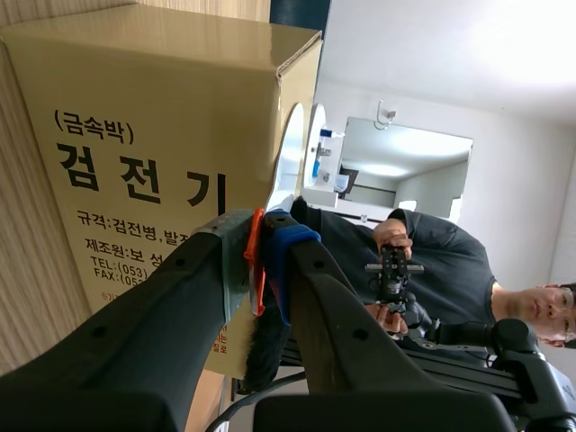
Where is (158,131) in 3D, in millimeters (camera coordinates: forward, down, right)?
(127, -30, -49)

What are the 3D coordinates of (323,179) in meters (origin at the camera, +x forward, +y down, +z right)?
(2.587, -0.251, 0.219)

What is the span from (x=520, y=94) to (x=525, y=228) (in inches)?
36.11

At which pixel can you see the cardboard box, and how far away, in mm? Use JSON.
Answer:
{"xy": [162, 81], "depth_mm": 116}

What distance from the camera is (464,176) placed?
2.521m

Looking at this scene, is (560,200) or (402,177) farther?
(402,177)

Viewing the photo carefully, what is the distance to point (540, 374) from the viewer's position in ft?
2.477

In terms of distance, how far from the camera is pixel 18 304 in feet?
0.499

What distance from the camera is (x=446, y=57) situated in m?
1.918

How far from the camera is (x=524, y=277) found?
243.1 cm

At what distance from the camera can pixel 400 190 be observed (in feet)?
9.651

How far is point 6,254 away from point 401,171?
10.066 ft

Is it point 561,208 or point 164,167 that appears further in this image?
point 561,208

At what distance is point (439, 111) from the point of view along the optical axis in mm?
2517

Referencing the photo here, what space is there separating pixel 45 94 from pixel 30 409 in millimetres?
125

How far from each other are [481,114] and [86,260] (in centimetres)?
280.7

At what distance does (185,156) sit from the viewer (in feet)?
0.427

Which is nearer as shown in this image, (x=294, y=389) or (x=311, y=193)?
(x=294, y=389)
